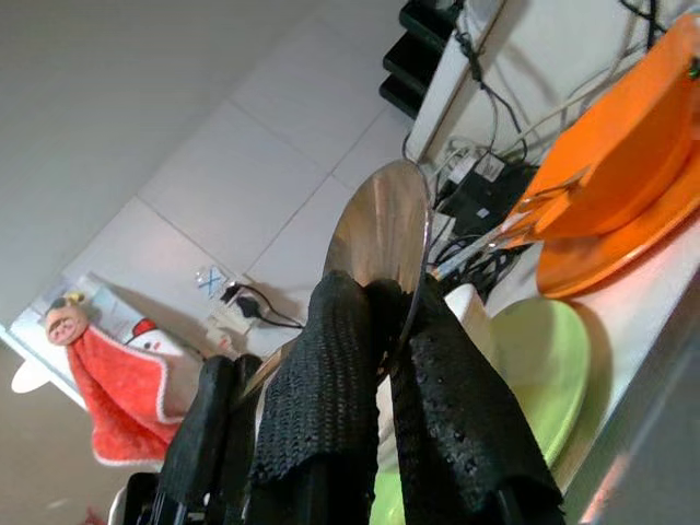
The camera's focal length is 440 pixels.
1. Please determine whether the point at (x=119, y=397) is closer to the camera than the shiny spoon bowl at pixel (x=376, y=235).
No
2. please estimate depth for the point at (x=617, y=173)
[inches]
10.4
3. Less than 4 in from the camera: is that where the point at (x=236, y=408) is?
No
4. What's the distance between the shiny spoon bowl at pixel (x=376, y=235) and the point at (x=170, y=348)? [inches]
30.4
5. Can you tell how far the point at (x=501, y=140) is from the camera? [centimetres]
71.3
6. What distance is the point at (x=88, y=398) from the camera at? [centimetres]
80.0
